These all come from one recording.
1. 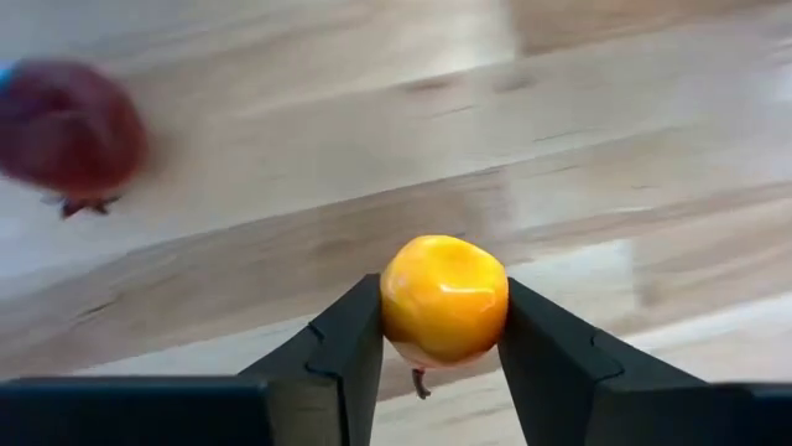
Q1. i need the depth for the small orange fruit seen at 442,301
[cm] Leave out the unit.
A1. 8.0

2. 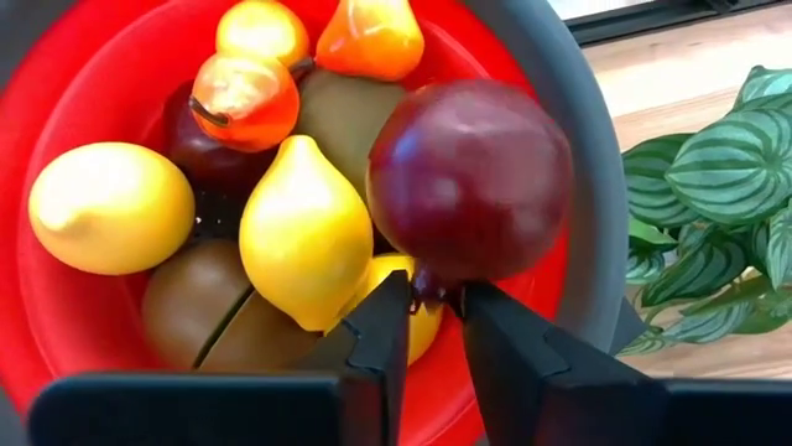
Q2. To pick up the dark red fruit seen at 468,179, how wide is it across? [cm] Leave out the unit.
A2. 4.4

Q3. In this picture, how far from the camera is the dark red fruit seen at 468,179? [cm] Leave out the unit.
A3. 7.5

